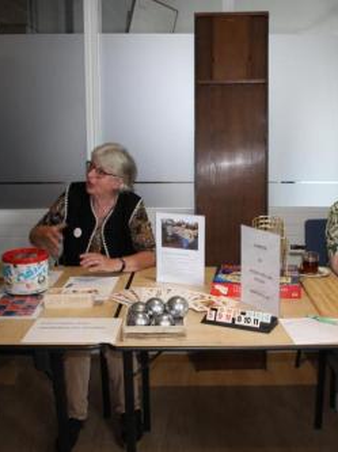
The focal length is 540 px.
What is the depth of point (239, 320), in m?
1.780
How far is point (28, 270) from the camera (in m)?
1.968
